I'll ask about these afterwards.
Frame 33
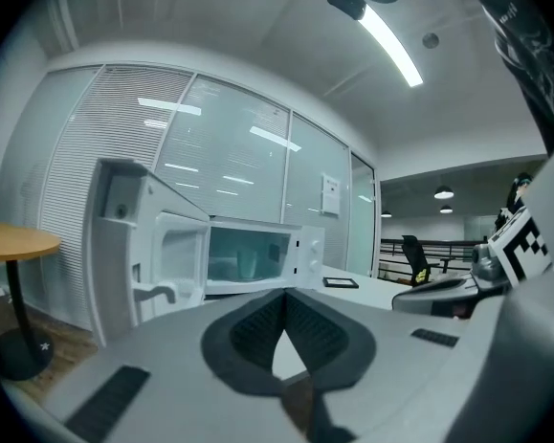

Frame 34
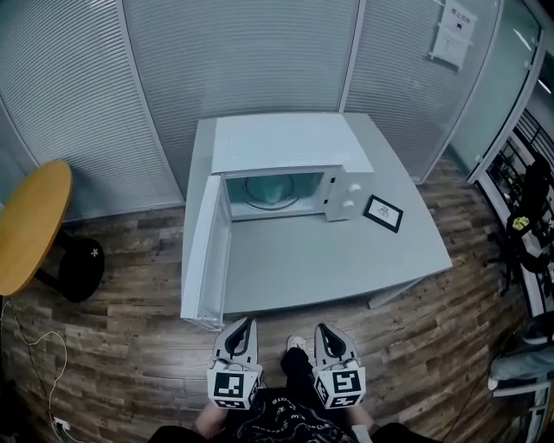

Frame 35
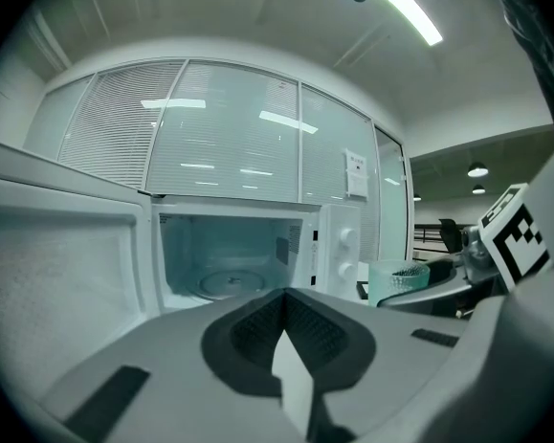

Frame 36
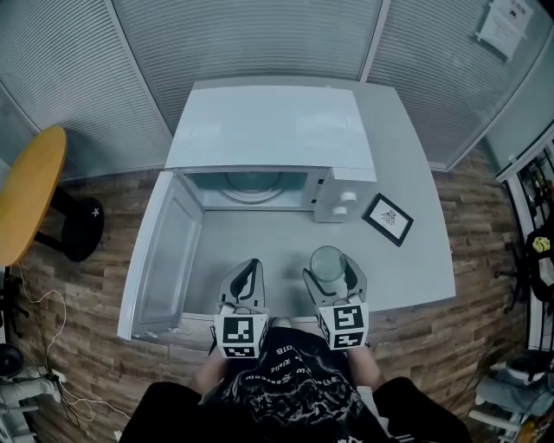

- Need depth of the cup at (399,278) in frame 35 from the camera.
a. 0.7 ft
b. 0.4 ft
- b
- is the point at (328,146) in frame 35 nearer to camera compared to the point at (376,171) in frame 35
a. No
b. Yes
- b
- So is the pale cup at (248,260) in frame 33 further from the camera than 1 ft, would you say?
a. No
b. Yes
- b
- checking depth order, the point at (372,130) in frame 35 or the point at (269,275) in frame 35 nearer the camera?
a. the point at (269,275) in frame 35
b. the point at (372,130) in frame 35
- a
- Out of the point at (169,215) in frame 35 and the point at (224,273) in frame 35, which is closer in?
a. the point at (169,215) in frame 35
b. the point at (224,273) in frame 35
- a
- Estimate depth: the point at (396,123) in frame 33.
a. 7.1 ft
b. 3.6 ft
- a
